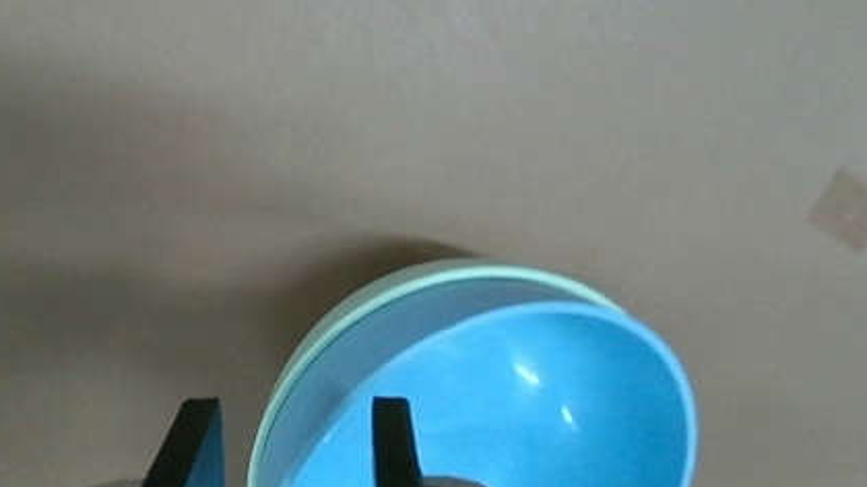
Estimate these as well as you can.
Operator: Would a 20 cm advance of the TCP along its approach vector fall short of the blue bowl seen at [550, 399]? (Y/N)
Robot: N.
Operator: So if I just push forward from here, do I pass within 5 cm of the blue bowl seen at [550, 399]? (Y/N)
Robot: N.
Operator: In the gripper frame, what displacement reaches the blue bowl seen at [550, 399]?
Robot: Right: 7.5 cm, then down: 2.8 cm, then forward: 8.8 cm.
